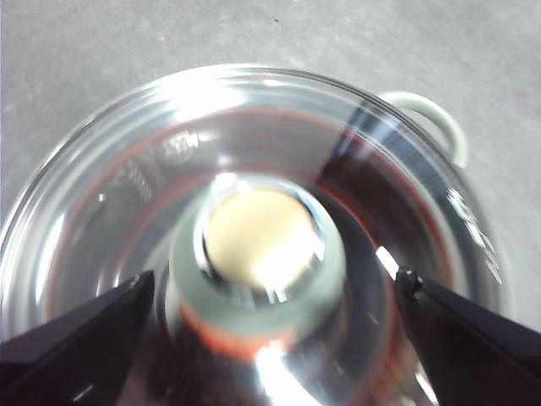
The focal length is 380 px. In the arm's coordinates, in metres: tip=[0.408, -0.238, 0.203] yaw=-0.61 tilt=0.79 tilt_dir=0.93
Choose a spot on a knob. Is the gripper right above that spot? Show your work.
Knob: at (258, 253)
Where the gripper would land: (276, 282)
Error right in the picture ~ -0.006 m
Error up in the picture ~ 0.010 m
Picture right, in the arm's axes = (cos(yaw), sin(yaw)) = (cos(-0.61), sin(-0.61)) = (0.820, -0.573)
Picture up, in the arm's axes = (-sin(yaw), cos(yaw)) = (0.573, 0.820)
Move = error right * picture right + error up * picture up = -0.006 * (0.820, -0.573) + 0.010 * (0.573, 0.820) = (0.001, 0.012) m
New position = tip + move = (0.408, -0.238) + (0.001, 0.012) = (0.409, -0.226) m
Length of the move = sqrt(0.001**2 + 0.012**2) = 0.012 m
Lined up (within 0.02 m)? 0.012 < 0.02, so yes
